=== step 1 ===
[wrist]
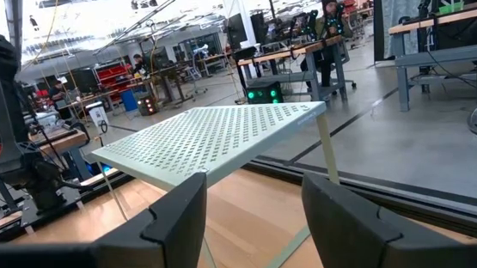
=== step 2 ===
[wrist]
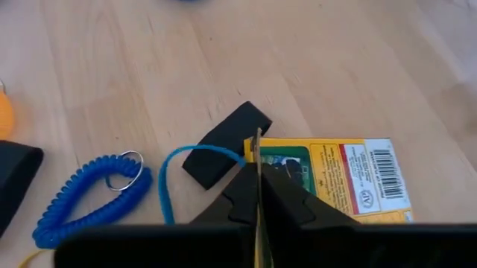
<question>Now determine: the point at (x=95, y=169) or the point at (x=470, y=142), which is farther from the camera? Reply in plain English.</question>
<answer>Comparing the point at (x=95, y=169) with the point at (x=470, y=142), the object at greater depth is the point at (x=470, y=142).</answer>
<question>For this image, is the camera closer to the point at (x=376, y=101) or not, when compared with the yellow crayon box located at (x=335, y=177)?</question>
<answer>No</answer>
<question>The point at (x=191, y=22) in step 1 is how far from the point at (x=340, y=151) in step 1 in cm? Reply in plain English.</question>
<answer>The vector from the point at (x=340, y=151) in step 1 to the point at (x=191, y=22) in step 1 has a length of 338cm.</answer>
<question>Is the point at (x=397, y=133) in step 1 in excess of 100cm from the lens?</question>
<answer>Yes</answer>
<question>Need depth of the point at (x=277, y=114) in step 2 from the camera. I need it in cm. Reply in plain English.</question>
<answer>Along the camera's viewing axis, the point at (x=277, y=114) in step 2 is 16cm out.</answer>
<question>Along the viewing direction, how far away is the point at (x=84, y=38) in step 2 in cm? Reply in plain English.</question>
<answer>The camera sees the point at (x=84, y=38) in step 2 at a depth of 16cm.</answer>
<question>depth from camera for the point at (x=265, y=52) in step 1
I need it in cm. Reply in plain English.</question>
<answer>In camera coordinates, the point at (x=265, y=52) in step 1 has a depth of 353cm.</answer>
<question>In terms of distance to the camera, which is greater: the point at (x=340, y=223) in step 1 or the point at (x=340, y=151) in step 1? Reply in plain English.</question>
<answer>Of the pair the point at (x=340, y=223) in step 1 and the point at (x=340, y=151) in step 1, the one farther out is the point at (x=340, y=151) in step 1.</answer>
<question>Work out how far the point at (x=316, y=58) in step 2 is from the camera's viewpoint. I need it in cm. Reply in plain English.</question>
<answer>From where the picture was taken, the point at (x=316, y=58) in step 2 is about 18cm away.</answer>
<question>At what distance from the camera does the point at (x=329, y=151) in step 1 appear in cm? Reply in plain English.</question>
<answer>The estimated depth of the point at (x=329, y=151) in step 1 from the camera is 39cm.</answer>
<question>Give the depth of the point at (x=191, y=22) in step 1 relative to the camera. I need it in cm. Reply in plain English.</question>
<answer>Seen from the camera, the point at (x=191, y=22) in step 1 lies at a depth of 460cm.</answer>
